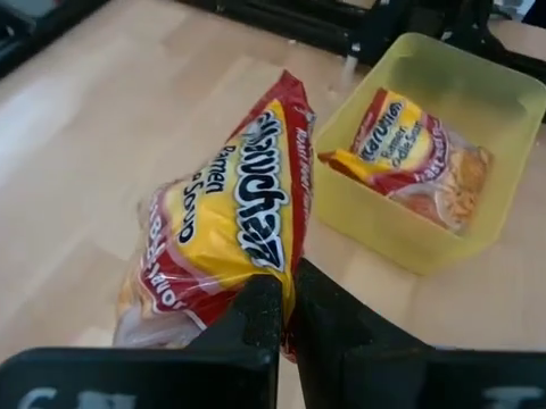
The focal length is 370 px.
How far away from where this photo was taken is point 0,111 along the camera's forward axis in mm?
330

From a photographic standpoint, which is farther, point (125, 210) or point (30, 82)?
point (30, 82)

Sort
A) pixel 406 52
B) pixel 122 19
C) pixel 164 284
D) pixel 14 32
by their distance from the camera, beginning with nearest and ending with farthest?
pixel 164 284, pixel 406 52, pixel 14 32, pixel 122 19

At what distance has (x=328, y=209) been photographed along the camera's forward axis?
0.912ft

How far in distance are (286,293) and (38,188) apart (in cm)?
28.3

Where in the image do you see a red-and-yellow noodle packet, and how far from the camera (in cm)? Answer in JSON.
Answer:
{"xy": [222, 234], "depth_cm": 10.5}

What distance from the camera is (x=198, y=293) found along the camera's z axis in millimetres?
102

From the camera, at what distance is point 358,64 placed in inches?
15.96

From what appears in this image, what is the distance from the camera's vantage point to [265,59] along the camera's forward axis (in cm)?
40.6

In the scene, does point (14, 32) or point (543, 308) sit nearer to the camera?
point (543, 308)

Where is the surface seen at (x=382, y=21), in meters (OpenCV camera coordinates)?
(0.108, -0.182, 0.371)

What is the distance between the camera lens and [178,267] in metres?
0.107

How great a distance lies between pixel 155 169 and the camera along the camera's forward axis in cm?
31.1

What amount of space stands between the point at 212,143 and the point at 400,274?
192 millimetres

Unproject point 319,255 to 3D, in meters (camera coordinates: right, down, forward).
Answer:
(0.034, 0.038, 0.282)

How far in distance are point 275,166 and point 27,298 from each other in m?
0.222

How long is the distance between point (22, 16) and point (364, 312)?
0.458m

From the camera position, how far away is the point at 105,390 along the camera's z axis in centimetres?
3.5
